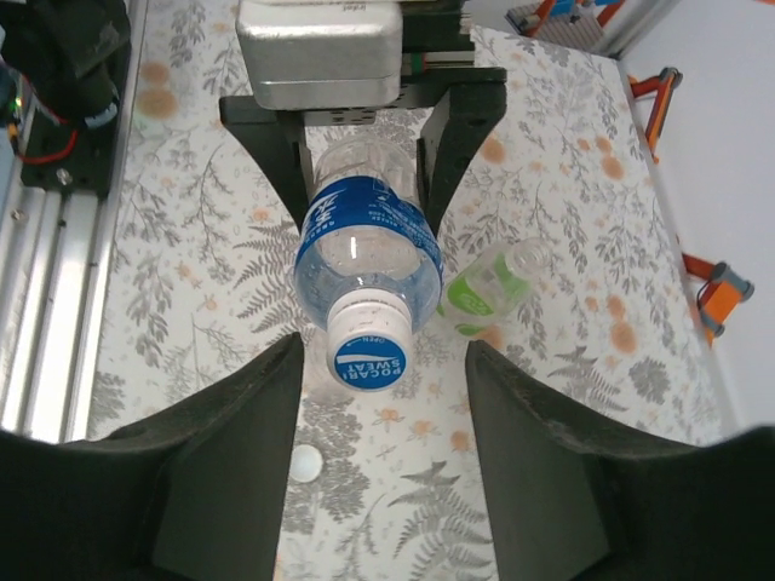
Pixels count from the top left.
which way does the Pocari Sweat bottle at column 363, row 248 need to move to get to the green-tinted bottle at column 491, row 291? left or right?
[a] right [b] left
a
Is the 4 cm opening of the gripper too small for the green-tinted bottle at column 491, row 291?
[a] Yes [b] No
a
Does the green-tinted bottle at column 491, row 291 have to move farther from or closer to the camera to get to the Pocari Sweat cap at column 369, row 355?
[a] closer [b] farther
a
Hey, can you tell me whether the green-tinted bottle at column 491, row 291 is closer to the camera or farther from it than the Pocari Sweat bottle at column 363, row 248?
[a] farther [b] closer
a
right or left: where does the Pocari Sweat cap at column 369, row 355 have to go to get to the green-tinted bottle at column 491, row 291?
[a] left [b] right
b
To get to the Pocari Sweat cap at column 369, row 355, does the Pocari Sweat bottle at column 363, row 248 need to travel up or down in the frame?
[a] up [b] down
b
